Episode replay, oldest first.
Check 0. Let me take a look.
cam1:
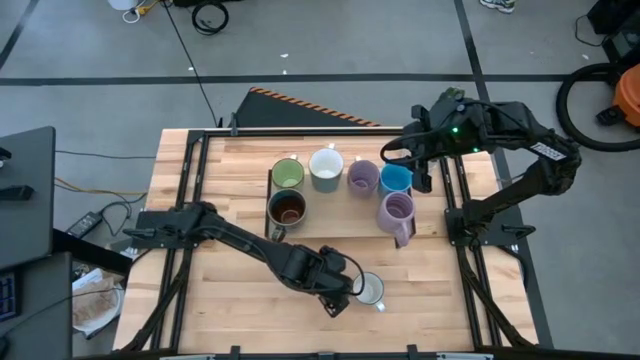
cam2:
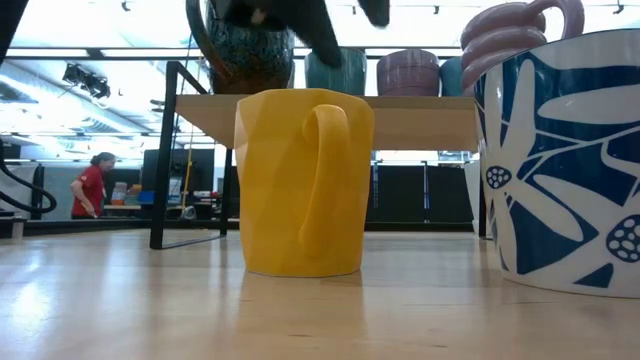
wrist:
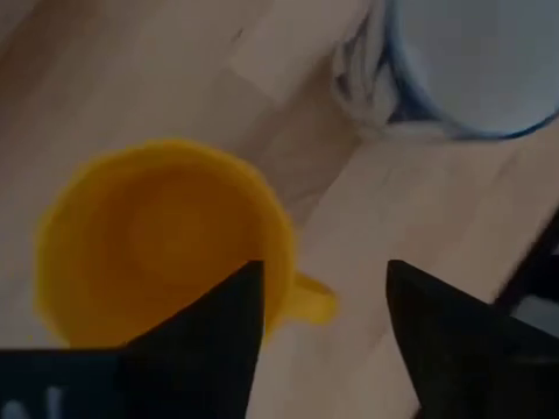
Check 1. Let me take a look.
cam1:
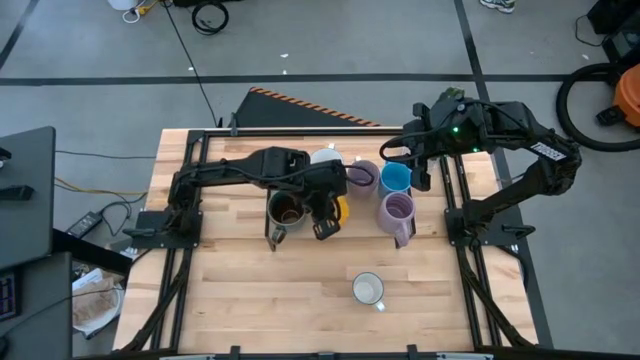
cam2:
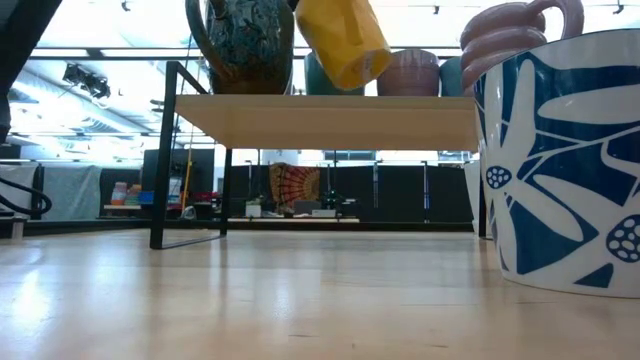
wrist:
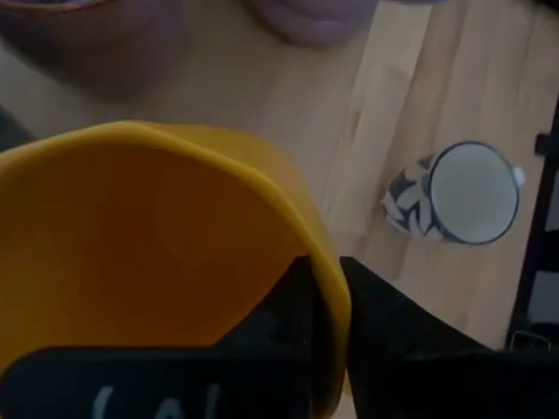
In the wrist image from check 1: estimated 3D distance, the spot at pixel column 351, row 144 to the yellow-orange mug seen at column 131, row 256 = 304 millimetres
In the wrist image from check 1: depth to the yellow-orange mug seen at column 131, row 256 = 137 millimetres
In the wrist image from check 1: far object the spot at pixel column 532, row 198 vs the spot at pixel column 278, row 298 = the spot at pixel column 532, row 198
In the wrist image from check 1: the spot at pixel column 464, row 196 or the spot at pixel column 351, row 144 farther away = the spot at pixel column 351, row 144
